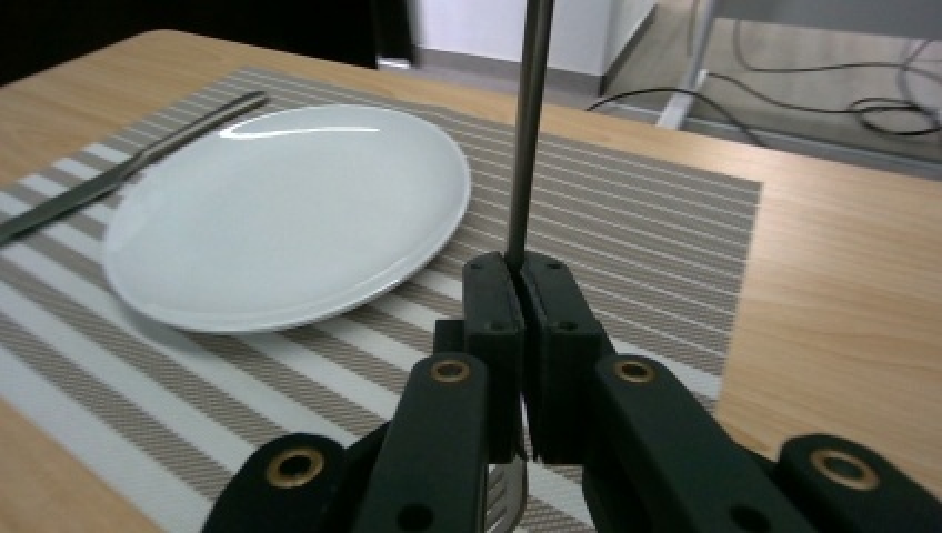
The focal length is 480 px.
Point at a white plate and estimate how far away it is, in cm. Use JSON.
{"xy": [289, 209], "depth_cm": 28.7}
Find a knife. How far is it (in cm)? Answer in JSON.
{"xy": [123, 167], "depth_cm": 32.9}
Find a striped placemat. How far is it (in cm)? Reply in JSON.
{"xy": [667, 223], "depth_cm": 26.8}
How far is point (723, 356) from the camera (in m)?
0.21
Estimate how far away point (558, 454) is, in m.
0.08
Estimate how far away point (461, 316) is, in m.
0.23
